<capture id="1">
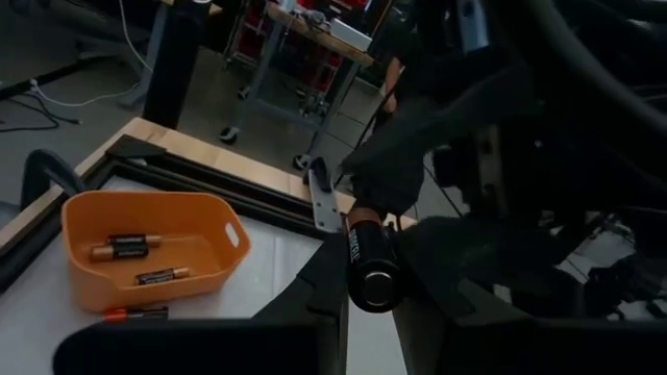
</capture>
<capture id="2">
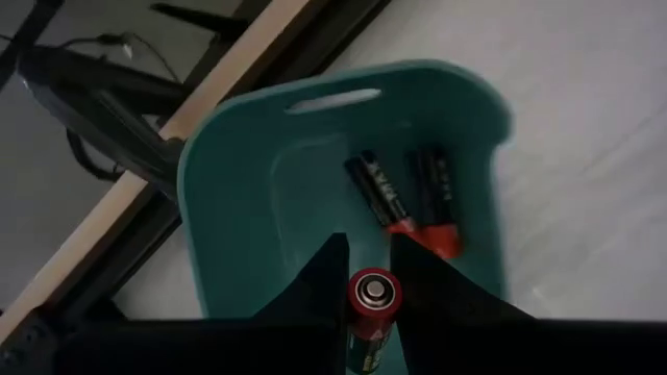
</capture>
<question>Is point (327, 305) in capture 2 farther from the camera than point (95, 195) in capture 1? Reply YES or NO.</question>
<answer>NO</answer>
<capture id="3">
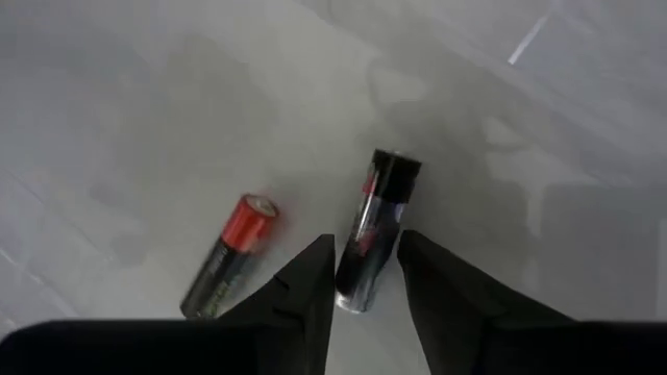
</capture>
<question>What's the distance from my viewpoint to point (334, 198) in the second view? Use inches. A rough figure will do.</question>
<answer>6</answer>
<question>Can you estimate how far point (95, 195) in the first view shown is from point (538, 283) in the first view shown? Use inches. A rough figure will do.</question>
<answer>14</answer>
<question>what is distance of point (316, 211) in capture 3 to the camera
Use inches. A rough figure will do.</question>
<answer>4</answer>
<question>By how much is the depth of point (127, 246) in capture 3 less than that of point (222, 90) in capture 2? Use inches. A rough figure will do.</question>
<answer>1</answer>
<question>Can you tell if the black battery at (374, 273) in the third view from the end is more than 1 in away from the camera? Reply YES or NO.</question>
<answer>YES</answer>
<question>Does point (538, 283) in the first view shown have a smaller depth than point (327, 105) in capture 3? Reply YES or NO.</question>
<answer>NO</answer>
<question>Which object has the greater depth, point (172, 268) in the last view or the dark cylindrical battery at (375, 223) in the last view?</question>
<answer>point (172, 268) in the last view</answer>
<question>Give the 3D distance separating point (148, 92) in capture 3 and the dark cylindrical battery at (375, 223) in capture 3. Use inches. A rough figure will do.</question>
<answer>4</answer>
